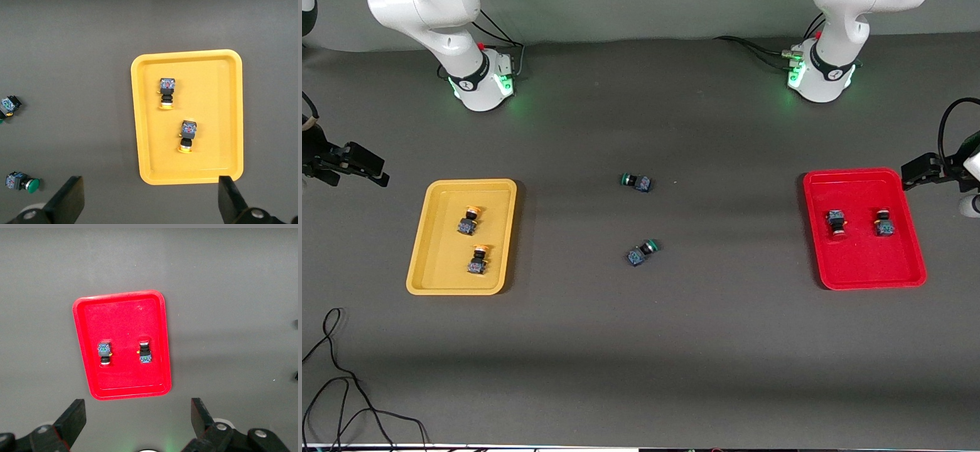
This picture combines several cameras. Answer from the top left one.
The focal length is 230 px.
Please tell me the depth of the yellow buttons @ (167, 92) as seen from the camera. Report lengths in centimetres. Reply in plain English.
It's 55.3 centimetres away.
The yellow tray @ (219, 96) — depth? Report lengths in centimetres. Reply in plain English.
I'd estimate 57.2 centimetres.
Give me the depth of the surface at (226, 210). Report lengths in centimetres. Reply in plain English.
That's 12.9 centimetres.
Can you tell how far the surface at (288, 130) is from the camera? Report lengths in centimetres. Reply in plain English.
It's roughly 57.1 centimetres from the lens.
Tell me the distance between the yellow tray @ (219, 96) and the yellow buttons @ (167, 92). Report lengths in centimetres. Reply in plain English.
Around 13.6 centimetres, point to point.
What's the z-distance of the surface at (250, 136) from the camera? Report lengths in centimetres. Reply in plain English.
Roughly 58.5 centimetres from the viewpoint.
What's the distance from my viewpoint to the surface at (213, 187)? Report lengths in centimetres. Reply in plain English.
The depth is 62.4 centimetres.
